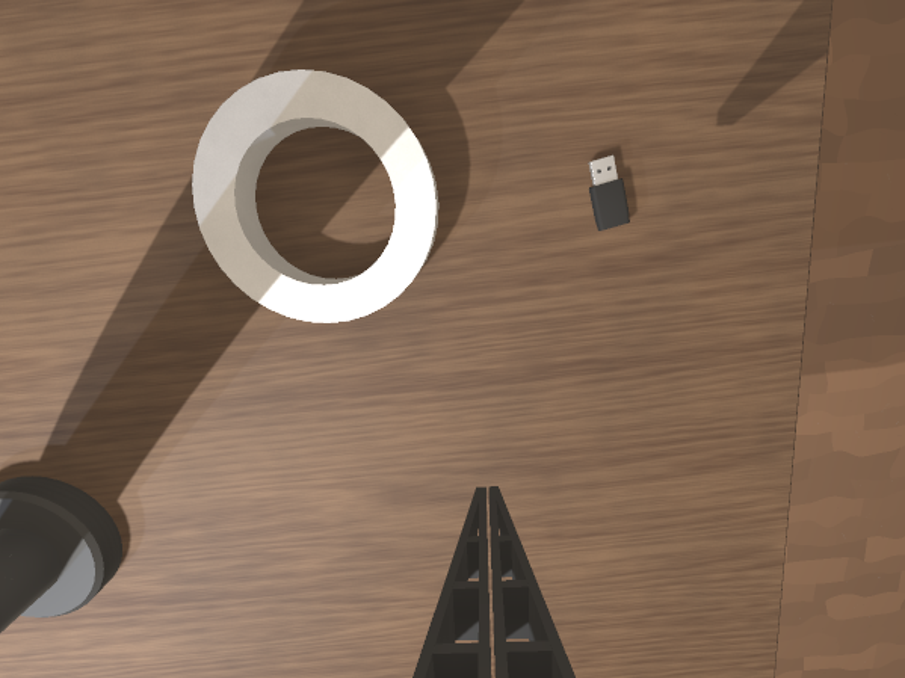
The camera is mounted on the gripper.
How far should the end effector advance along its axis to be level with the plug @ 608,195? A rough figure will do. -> 139 millimetres
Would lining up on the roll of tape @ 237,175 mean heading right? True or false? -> False
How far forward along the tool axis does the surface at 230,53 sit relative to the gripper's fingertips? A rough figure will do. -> 144 millimetres
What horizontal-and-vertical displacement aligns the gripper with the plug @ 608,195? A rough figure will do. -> Right 64 millimetres, up 87 millimetres
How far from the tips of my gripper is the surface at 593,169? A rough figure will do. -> 181 millimetres
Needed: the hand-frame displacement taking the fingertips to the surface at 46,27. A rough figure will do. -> Left 206 millimetres, up 162 millimetres, forward 142 millimetres
